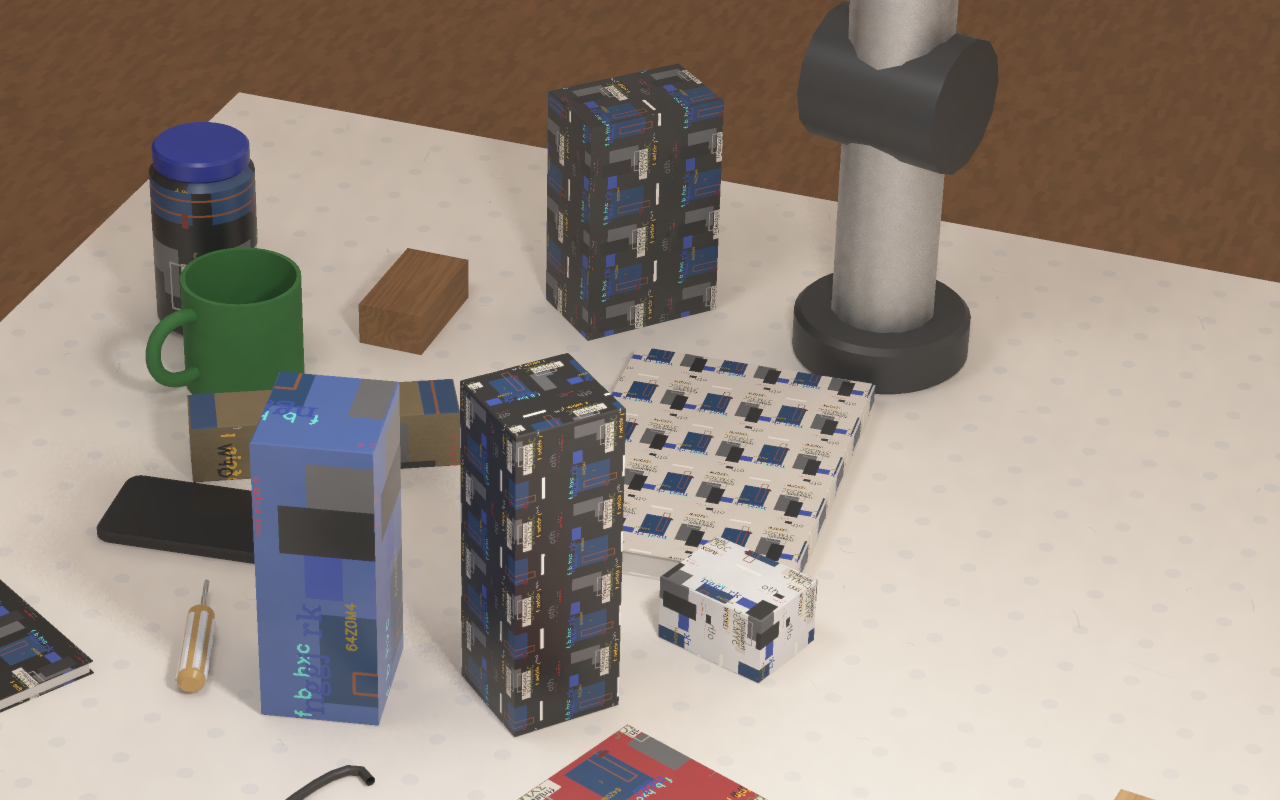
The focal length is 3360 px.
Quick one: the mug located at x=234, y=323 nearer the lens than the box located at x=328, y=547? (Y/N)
N
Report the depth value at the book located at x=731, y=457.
Maybe 7.0 feet.
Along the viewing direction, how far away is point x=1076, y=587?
It's 6.7 feet away.
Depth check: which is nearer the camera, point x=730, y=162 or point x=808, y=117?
The closer one is point x=808, y=117.
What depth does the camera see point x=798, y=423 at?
Estimated at 7.1 feet.
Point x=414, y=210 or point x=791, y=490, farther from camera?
It would be point x=414, y=210.
